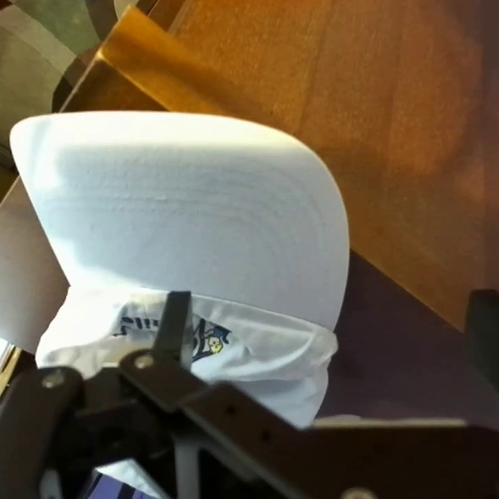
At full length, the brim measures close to 135 mm.
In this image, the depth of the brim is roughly 185 mm.
